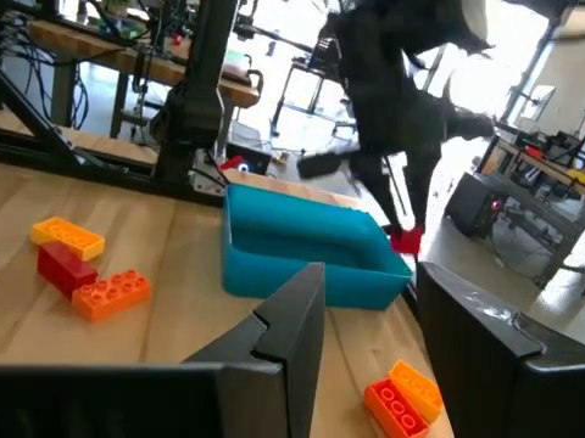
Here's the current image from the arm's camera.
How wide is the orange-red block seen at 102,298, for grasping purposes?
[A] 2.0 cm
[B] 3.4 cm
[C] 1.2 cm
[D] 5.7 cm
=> B
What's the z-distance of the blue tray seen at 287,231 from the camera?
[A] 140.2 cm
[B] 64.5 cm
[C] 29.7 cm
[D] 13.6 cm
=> B
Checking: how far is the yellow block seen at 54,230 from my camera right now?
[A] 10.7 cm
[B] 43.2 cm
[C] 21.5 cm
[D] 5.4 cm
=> B
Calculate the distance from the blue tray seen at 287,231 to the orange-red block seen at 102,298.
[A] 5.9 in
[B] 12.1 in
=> B
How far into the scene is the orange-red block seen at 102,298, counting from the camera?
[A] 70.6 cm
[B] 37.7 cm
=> B
